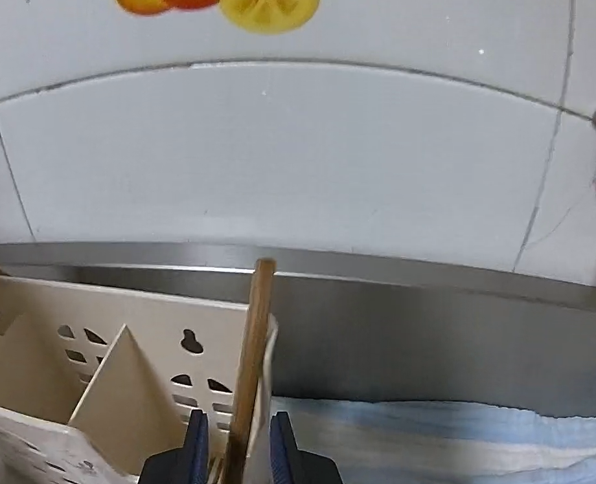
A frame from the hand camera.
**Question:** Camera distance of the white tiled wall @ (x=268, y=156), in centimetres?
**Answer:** 21.1 cm

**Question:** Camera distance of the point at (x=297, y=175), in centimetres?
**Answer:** 21.7 cm

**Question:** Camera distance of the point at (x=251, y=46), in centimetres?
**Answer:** 18.0 cm

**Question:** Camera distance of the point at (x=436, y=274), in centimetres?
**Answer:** 22.7 cm

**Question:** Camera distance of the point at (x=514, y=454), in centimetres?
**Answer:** 23.6 cm

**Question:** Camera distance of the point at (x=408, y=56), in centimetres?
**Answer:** 17.7 cm

